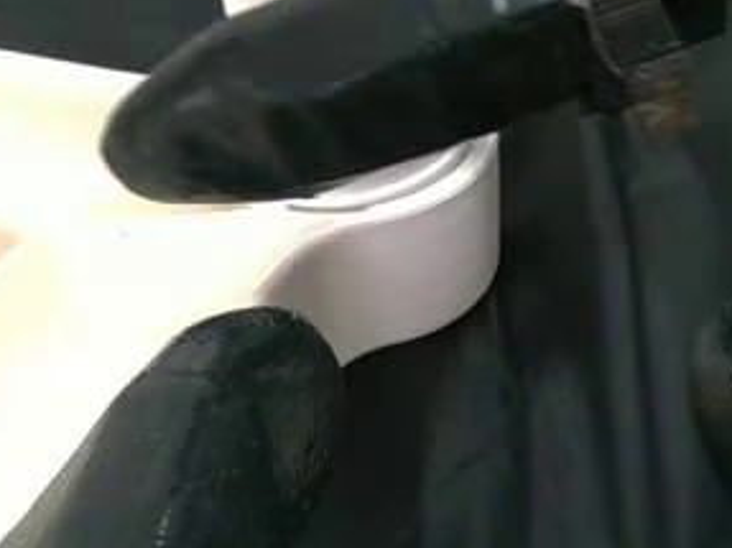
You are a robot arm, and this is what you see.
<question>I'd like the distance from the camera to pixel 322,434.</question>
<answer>11.4 centimeters</answer>
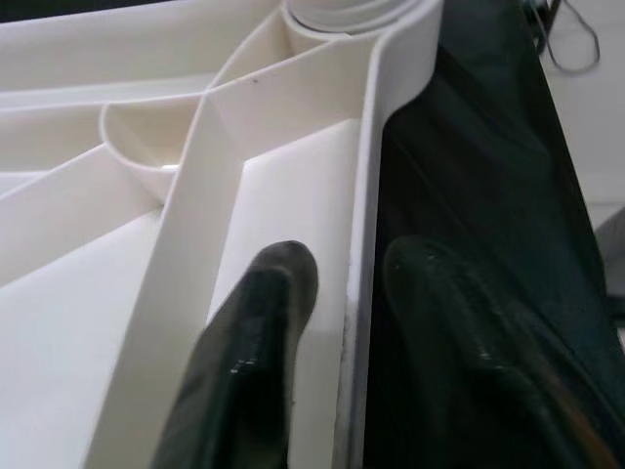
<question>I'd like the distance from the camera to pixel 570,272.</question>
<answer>11.4 centimeters</answer>
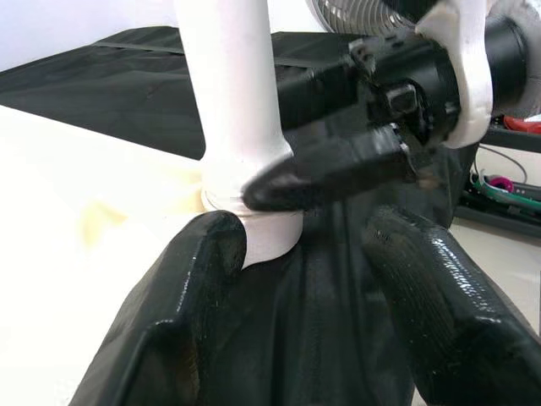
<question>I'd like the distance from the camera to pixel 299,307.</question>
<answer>19.0 centimeters</answer>
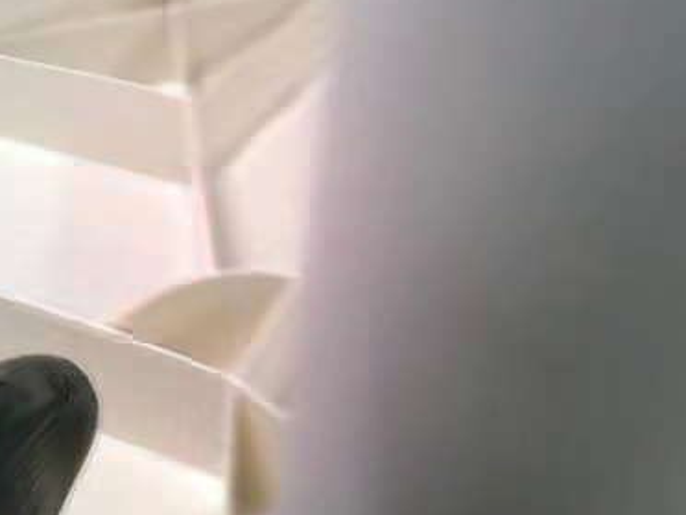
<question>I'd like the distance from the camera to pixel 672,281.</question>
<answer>7.8 centimeters</answer>
